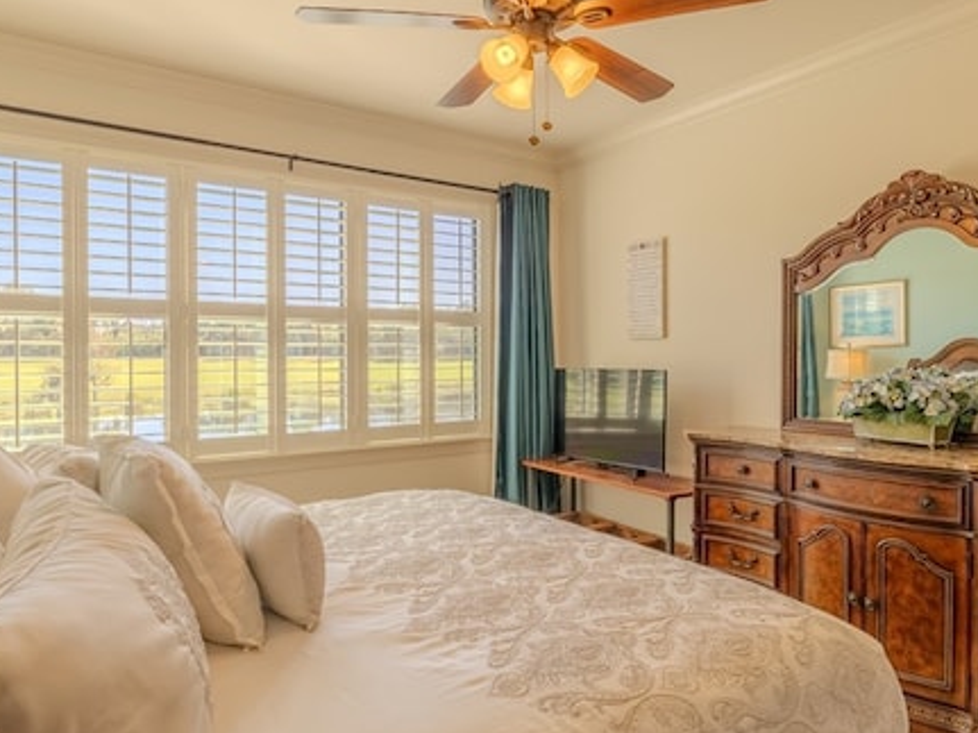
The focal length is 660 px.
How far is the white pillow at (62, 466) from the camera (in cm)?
149.4
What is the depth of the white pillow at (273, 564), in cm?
143.1
